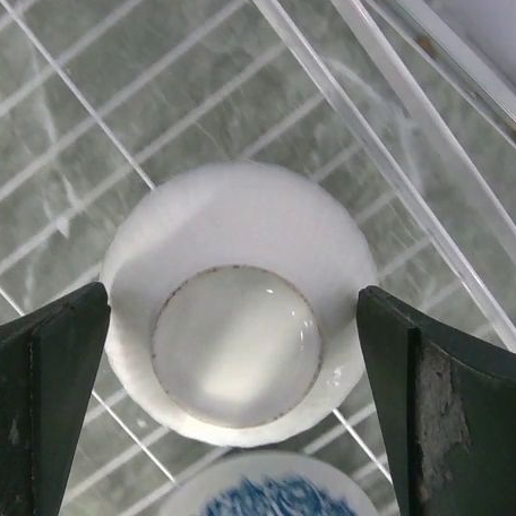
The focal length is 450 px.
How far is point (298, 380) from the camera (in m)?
0.14
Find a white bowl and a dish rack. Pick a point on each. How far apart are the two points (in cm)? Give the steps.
White bowl: at (237, 269), depth ≈ 13.4 cm
Dish rack: at (45, 96), depth ≈ 23.2 cm
Offset across the image ≈ 13.3 cm
Depth offset = 23.2 − 13.4 = 9.8 cm
Straight-line distance = √(offset across the image² + depth offset²) = √(13.3² + 9.8²) = 16.5 cm
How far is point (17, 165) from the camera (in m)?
0.24
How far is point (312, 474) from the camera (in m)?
0.21
